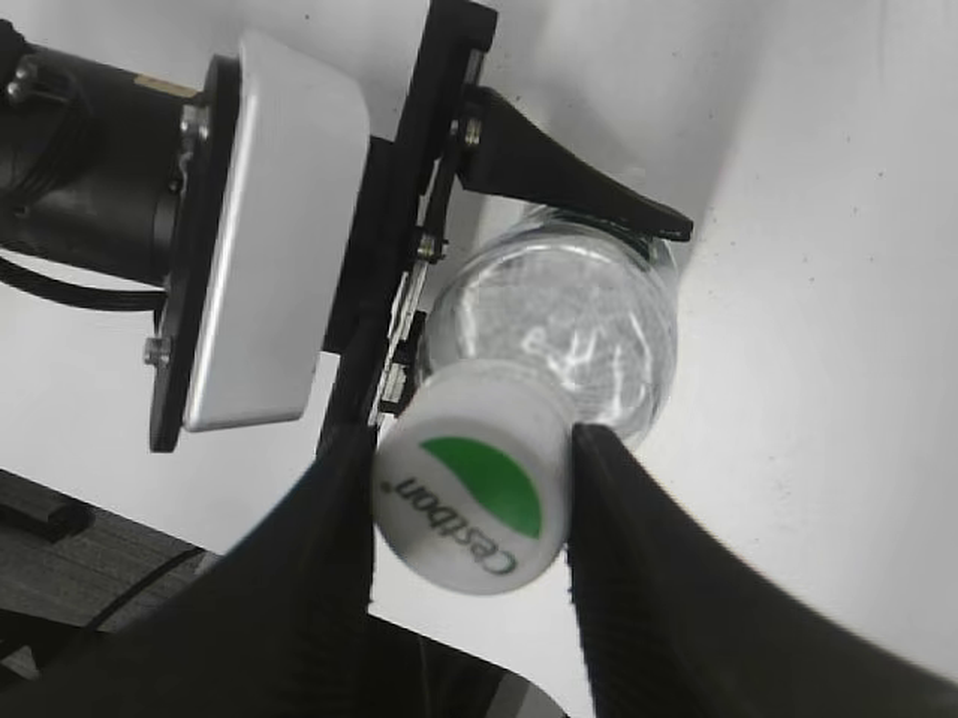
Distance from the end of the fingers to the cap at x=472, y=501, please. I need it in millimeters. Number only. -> 16
